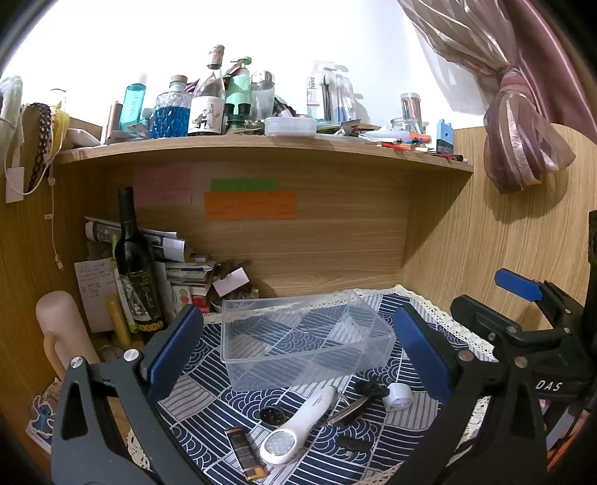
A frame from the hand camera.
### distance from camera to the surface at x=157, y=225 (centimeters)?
44.8 centimeters

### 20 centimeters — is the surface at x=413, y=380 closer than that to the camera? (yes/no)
no

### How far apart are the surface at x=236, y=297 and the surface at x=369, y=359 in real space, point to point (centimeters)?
28.6 centimeters

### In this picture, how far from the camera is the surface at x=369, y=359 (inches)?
12.2 inches

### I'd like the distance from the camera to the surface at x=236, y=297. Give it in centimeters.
45.2 centimeters

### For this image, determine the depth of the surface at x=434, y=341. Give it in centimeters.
7.3 centimeters

